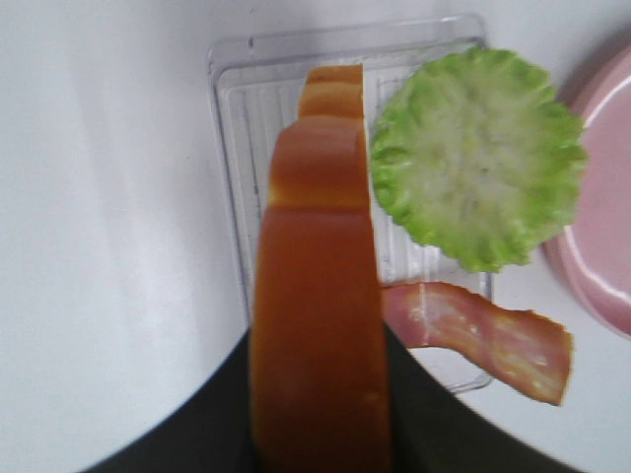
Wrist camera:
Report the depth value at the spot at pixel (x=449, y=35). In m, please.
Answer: About 0.281 m from the camera.
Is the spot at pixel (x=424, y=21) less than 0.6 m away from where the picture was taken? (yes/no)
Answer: Yes
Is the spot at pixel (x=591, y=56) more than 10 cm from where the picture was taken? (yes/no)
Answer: Yes
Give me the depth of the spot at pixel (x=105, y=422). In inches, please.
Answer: Its depth is about 11.2 in.
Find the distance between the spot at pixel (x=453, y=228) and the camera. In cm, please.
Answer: Depth: 27.2 cm.
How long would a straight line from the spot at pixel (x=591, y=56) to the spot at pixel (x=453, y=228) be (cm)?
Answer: It's about 14.4 cm.
